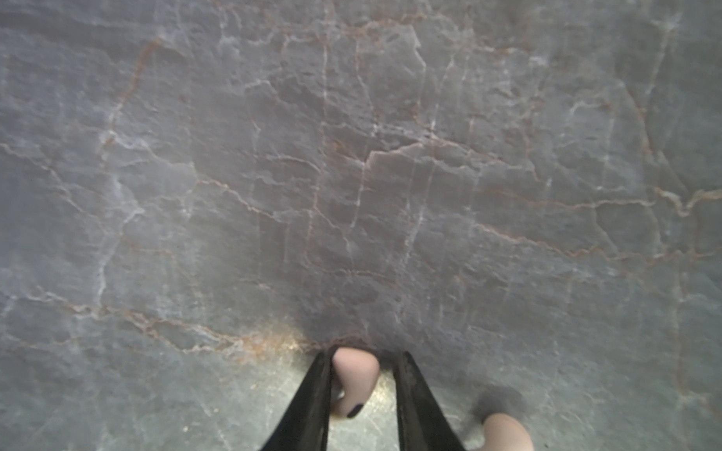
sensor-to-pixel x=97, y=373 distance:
0.104 m.
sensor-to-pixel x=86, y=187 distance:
0.092 m.
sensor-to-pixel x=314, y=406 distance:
0.072 m.
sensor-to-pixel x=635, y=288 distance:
0.090 m.
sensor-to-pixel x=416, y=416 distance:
0.066 m.
